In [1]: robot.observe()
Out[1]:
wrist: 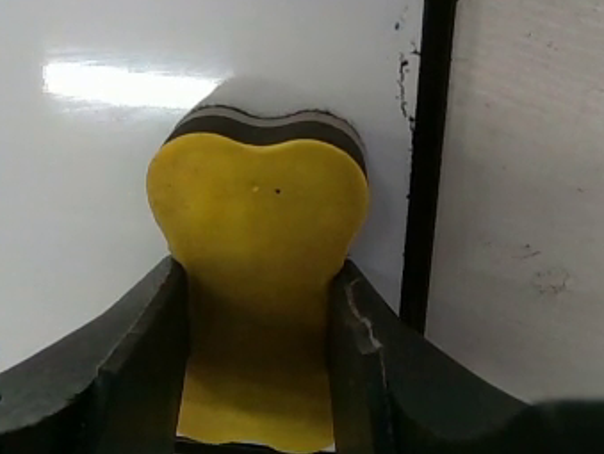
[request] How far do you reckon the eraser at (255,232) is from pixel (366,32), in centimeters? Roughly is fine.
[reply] I get 5 centimeters.
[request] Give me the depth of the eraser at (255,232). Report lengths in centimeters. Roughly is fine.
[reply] Estimated at 13 centimeters.
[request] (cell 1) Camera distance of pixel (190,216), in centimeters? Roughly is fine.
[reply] Roughly 13 centimeters from the viewpoint.
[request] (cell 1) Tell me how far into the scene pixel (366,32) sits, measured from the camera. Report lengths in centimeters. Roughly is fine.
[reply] Its depth is about 14 centimeters.
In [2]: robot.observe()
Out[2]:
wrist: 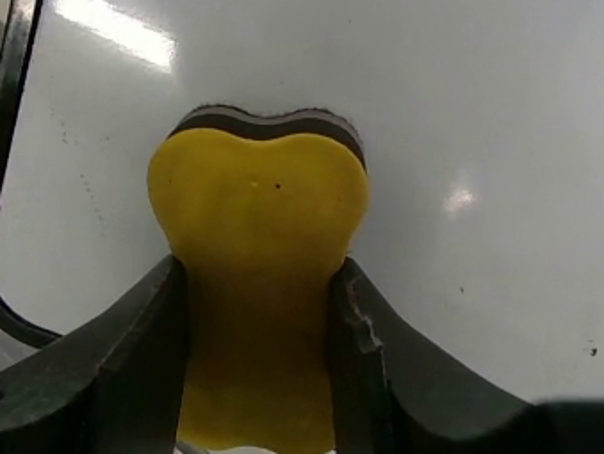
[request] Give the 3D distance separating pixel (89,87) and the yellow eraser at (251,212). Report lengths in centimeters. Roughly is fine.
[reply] It's about 4 centimeters.
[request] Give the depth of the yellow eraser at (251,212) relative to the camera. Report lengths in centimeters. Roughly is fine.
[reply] Roughly 13 centimeters from the viewpoint.
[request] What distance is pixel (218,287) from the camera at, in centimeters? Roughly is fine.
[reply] I'd estimate 13 centimeters.
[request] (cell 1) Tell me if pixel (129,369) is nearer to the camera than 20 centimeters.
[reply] yes
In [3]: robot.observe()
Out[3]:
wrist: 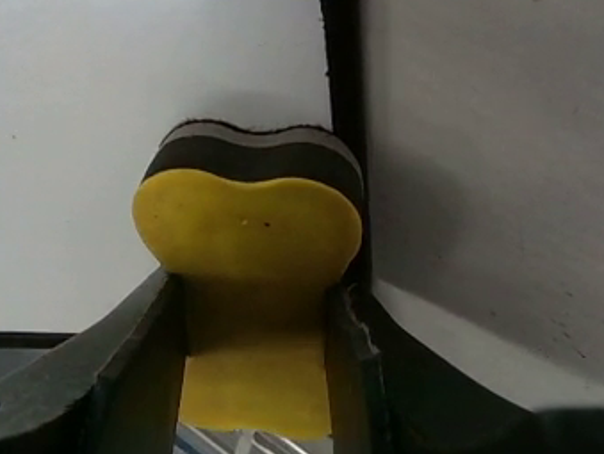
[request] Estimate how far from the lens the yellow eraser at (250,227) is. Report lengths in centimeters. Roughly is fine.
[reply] Close to 12 centimeters.
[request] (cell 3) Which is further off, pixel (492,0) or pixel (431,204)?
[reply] That's pixel (431,204).
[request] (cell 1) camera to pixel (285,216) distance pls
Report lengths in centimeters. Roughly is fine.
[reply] 13 centimeters, roughly.
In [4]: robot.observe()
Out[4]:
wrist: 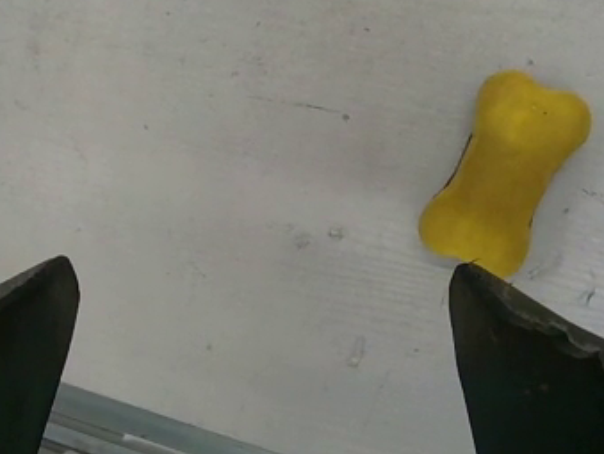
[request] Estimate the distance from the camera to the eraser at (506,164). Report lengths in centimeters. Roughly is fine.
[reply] It's about 25 centimeters away.
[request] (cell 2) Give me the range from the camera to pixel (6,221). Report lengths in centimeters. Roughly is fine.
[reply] Approximately 15 centimeters.
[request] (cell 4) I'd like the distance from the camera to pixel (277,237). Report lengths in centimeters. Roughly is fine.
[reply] It's roughly 30 centimeters from the lens.
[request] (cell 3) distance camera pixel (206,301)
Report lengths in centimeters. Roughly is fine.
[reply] It's about 13 centimeters away.
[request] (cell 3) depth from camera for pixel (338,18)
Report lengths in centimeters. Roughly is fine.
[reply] Its depth is about 11 centimeters.
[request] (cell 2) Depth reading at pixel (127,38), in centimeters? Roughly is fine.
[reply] 13 centimeters from the camera.
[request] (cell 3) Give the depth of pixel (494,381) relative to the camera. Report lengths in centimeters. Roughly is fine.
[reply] Around 15 centimeters.
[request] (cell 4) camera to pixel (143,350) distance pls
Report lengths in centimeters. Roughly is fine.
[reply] Estimated at 33 centimeters.
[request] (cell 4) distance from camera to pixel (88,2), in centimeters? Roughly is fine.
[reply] Somewhere near 30 centimeters.
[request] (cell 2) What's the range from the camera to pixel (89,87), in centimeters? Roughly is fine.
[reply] The depth is 14 centimeters.
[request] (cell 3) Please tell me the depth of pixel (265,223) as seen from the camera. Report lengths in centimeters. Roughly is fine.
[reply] The depth is 12 centimeters.
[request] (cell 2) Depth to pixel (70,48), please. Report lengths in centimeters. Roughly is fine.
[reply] Depth: 14 centimeters.
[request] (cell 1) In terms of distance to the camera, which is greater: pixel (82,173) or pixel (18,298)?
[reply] Pixel (18,298).
